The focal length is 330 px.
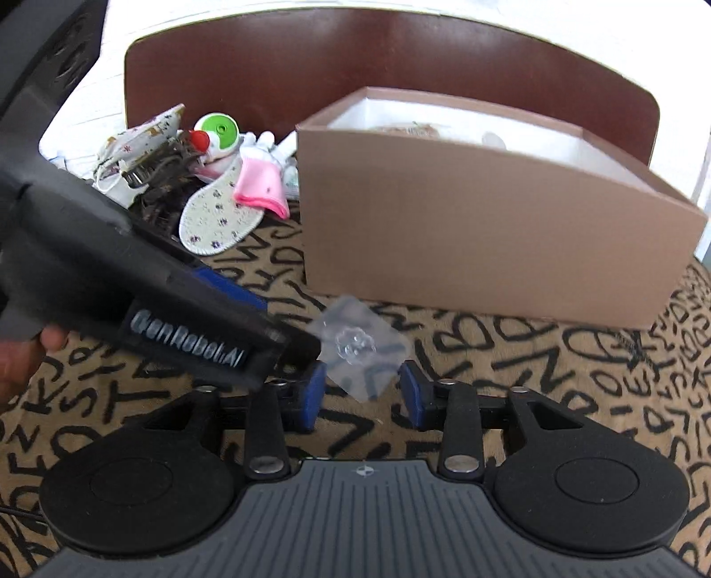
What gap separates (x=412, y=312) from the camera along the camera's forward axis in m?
0.225

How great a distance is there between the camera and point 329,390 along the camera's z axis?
172 mm

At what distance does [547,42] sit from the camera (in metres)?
0.291

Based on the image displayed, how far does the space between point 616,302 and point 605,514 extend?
0.227m

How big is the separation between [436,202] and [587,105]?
36.1 cm

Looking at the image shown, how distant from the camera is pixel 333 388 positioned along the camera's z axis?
0.567 feet

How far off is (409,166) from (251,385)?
133 mm

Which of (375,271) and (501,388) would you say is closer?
(501,388)

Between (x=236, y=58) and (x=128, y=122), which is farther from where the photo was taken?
(x=128, y=122)

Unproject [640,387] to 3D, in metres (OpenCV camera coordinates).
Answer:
(0.199, 0.072, 0.171)

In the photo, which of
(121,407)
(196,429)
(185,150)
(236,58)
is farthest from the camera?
(236,58)

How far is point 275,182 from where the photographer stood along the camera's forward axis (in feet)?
1.054

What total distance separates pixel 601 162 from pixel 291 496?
0.423m

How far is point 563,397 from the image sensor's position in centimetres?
16.7

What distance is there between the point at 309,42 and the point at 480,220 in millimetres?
346

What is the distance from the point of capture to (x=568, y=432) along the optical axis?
0.199 ft

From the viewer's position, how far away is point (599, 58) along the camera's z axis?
0.307m

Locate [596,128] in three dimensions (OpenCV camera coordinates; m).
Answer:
(0.322, -0.222, 0.339)

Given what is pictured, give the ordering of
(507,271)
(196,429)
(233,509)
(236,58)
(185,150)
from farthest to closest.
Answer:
(236,58)
(185,150)
(507,271)
(196,429)
(233,509)

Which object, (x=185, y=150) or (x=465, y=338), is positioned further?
(x=185, y=150)

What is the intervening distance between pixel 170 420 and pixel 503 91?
45.4cm

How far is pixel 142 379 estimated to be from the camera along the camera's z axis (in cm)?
15.8

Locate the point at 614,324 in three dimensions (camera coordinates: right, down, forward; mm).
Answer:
(204, 29, 215)
